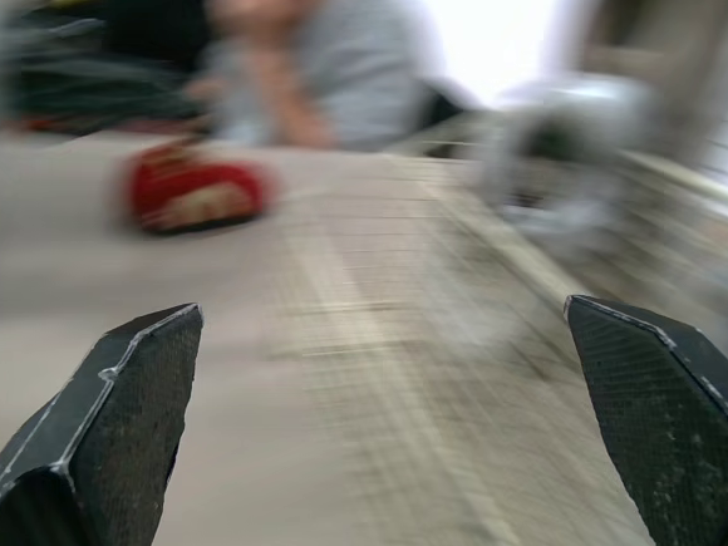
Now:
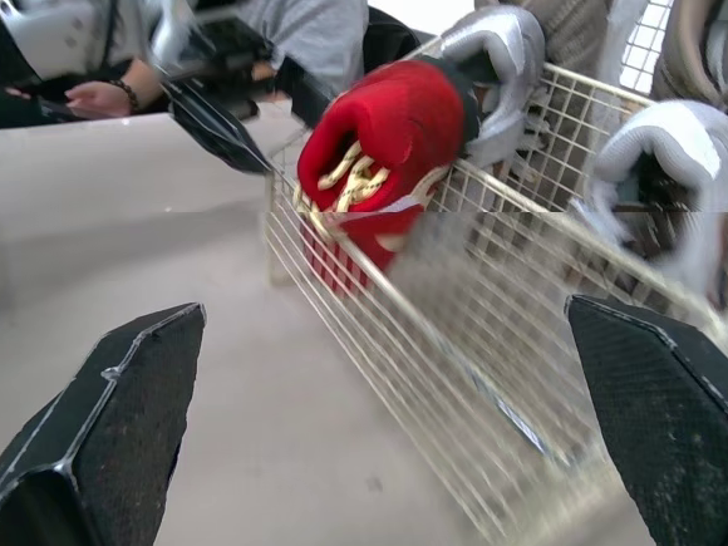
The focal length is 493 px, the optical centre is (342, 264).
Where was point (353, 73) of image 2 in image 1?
[403, 132]
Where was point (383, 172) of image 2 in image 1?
moved
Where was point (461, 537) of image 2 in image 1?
out of view
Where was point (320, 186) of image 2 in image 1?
moved
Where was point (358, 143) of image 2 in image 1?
moved
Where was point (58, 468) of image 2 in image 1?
on the gripper
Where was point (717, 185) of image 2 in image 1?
out of view
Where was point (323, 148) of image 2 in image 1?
moved
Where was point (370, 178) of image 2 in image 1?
moved
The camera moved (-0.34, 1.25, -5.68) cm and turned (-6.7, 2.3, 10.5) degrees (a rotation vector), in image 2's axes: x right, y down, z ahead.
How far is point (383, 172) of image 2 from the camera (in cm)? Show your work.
Same point in image 1: it moved, so can't triangulate
Depth by eye ≈ 21.8 cm
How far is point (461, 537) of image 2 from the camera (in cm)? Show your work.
Same point in image 1: out of view, so can't triangulate
Depth by eye ≈ 23.0 cm
